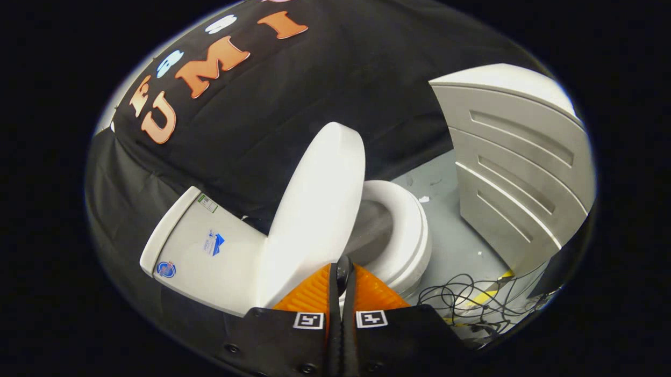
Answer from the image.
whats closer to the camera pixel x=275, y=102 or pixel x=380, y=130 pixel x=275, y=102
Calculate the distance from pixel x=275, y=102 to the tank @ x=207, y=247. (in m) 0.880 m
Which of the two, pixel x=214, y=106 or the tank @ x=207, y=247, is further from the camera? pixel x=214, y=106
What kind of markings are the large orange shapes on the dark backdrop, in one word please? Letters
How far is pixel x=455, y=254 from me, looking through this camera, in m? 0.536 m
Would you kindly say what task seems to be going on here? Lifting or lowering a toilet lid
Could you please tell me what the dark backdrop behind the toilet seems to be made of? It seems to be made of black fabric.
